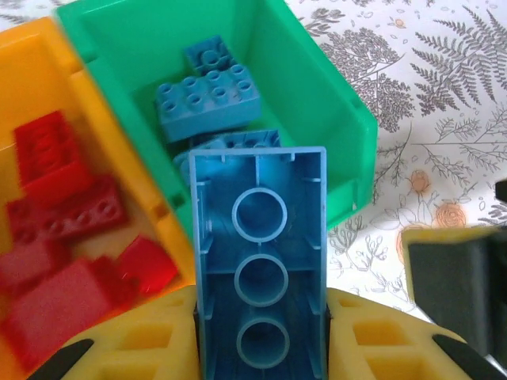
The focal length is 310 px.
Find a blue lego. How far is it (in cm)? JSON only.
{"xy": [259, 197], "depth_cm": 8.0}
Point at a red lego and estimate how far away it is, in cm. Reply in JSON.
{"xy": [55, 173], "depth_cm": 16.8}
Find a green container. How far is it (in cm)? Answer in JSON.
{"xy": [129, 41], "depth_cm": 19.3}
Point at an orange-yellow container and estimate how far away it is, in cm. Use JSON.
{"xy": [44, 79], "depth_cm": 18.0}
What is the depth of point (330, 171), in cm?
21.9
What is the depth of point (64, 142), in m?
0.19
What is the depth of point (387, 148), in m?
0.26
